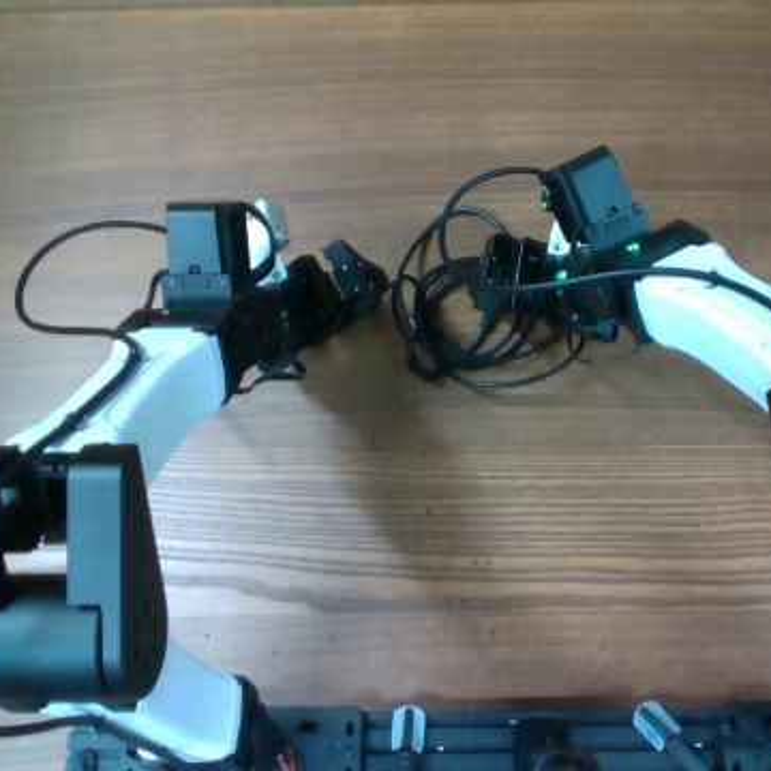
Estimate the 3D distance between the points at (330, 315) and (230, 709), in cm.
31.6
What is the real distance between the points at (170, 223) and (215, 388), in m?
0.140
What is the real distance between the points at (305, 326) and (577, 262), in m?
0.231
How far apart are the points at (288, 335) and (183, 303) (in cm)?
10.4
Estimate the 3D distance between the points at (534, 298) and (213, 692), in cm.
40.0
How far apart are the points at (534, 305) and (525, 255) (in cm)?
4.2
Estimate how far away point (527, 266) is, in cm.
83.2
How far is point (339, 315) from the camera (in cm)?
80.7
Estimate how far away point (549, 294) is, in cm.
82.5
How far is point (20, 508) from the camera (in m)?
0.493
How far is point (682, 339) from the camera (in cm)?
64.3
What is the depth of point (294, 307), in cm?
80.2
